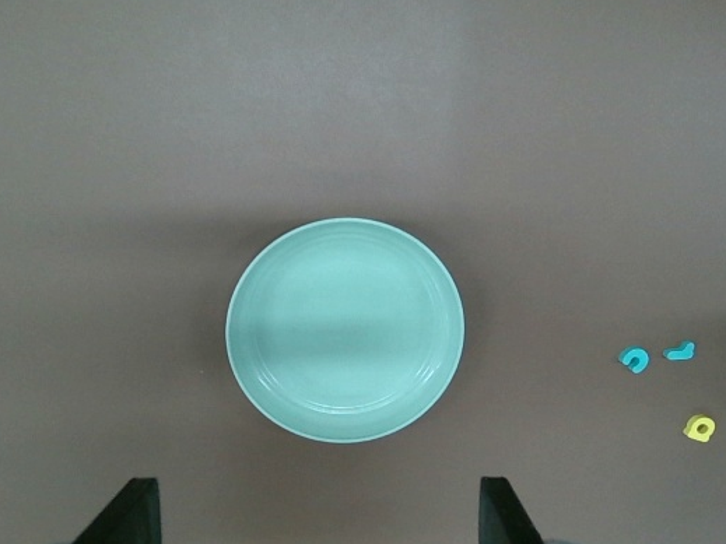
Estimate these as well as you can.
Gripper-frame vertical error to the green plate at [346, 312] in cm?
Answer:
Estimate: 1.1 centimetres up.
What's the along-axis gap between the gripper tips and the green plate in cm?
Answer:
Looks like 30.7 centimetres.
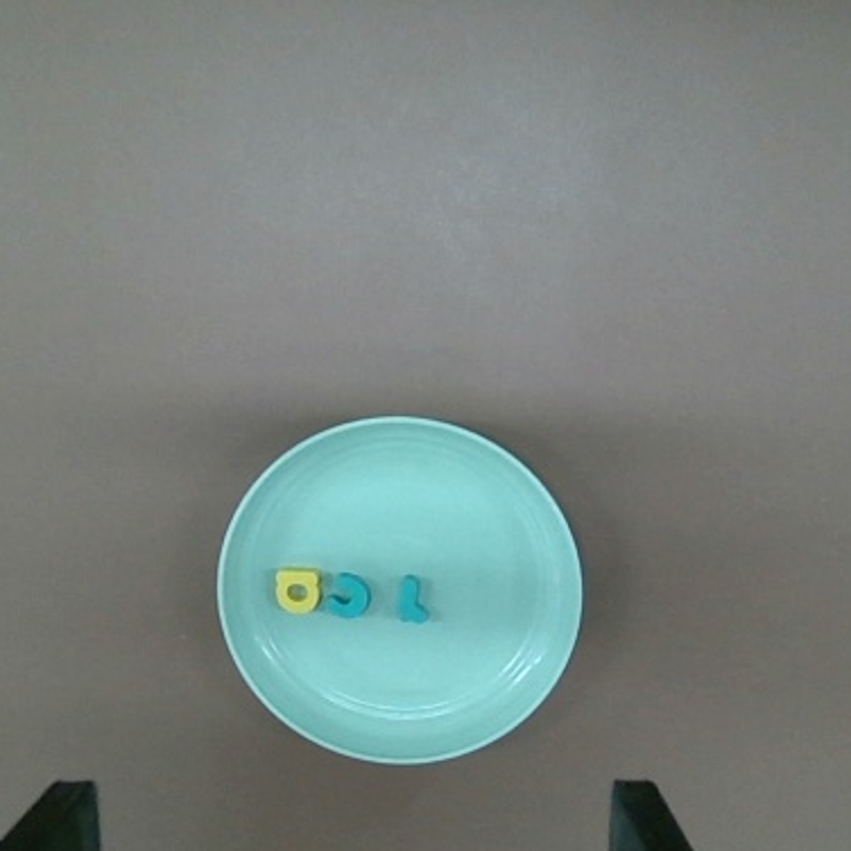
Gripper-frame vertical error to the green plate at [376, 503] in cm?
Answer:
Estimate: 1.5 centimetres up.
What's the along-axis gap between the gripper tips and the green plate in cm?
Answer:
Looks like 32.7 centimetres.
